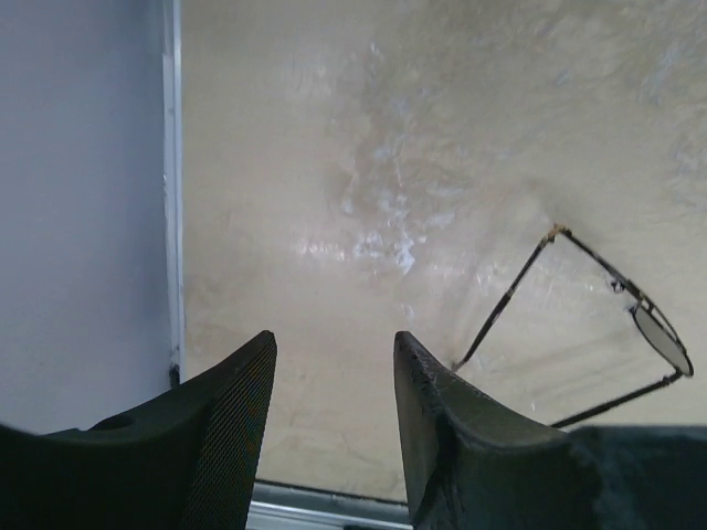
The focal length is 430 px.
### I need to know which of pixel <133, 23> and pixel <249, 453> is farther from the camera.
Pixel <133, 23>, it's more distant.

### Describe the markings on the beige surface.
The beige surface has uneven, cloudy smudges with whitish scuffs and shiny patches near the middle.

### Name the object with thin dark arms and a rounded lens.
A pair of glasses

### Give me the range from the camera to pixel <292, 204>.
About 285 mm.

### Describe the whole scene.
A robot's dark gripper jaws reach in from the bottom of the view over a worn beige surface. A pair of thin-framed glasses lies on the right, and a plain grey-blue area runs along the left side behind a pale edge strip.

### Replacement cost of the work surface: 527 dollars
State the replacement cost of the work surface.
The replacement cost of the work surface is 527 dollars.

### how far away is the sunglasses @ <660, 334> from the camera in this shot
Approximately 314 mm.

